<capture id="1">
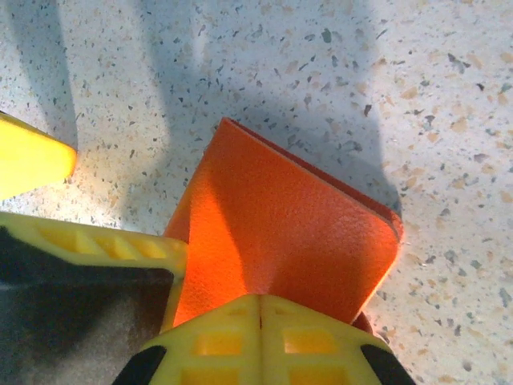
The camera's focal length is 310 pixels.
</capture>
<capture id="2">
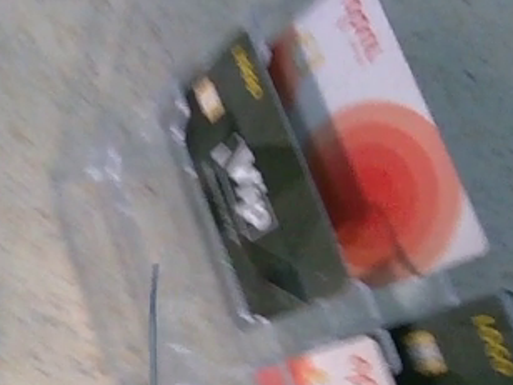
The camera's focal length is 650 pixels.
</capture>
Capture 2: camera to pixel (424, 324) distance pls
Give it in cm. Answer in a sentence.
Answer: In camera coordinates, pixel (424, 324) has a depth of 18.6 centimeters.
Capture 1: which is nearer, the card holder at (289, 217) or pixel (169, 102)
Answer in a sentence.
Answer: In the depth comparison of the card holder at (289, 217) and pixel (169, 102), the closer one is the card holder at (289, 217).
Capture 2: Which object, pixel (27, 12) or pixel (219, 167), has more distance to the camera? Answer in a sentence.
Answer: Of pixel (27, 12) and pixel (219, 167), the more remote from the camera is pixel (27, 12).
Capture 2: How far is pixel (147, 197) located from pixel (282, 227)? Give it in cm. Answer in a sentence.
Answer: The direct distance between pixel (147, 197) and pixel (282, 227) works out to 9.6 centimeters.
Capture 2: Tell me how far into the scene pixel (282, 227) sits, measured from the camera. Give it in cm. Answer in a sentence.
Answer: The estimated depth of pixel (282, 227) from the camera is 20.4 centimeters.
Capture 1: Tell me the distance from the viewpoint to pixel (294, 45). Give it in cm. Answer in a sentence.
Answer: Pixel (294, 45) sits 10.9 centimeters from the camera.
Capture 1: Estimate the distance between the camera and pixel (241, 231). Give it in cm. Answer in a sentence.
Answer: The camera is separated from pixel (241, 231) by 10.2 centimeters.
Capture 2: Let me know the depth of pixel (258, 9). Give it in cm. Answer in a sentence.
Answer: Pixel (258, 9) appears at a camera distance of 31.6 centimeters.
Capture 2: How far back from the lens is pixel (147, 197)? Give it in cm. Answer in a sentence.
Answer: The scene depth at pixel (147, 197) is 28.2 centimeters.
